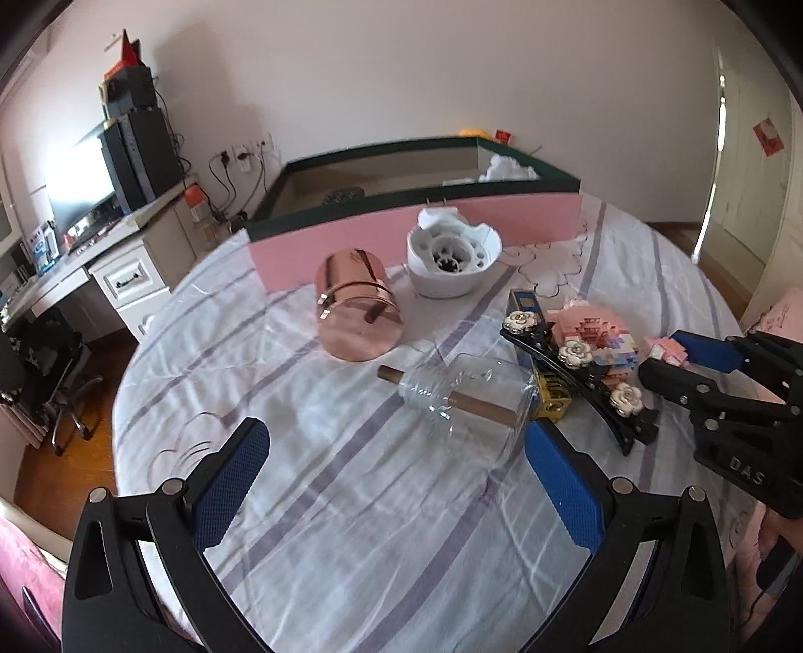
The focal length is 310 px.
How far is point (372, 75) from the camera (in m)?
0.924
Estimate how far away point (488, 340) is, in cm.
16.9
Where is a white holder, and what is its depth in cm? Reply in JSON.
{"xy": [452, 256], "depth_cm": 18.9}
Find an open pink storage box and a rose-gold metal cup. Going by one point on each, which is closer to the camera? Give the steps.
Open pink storage box: pixel (368, 233), depth ≈ 21.5 cm
Rose-gold metal cup: pixel (359, 312), depth ≈ 15.2 cm
Comparison: 15.2 < 21.5
Closer: rose-gold metal cup
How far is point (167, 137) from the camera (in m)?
0.798
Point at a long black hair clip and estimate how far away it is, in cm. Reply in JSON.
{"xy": [577, 372], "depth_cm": 11.6}
